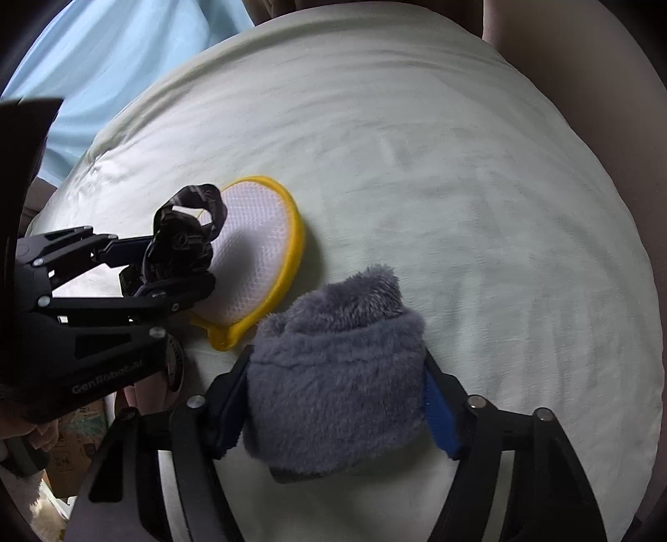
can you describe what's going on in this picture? a black gripper at the bottom of the view has its fingers on either side of a fuzzy grey bundle, over a pale, slightly wrinkled fabric surface. on the left, another black gripper is next to a white mesh oval thing with a yellow rim and something dark and shiny. there's light blue fabric in the top left corner and part of someone's hand at the left edge.
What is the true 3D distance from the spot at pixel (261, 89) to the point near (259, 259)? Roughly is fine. 234 mm.
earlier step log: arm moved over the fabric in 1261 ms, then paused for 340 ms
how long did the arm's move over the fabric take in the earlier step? 1261 ms
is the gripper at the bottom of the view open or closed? it's partly open, with its fingers on either side of something soft.
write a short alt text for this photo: two black grippers over a pale fabric surface with a fuzzy grey item and a yellow-rimmed mesh oval.
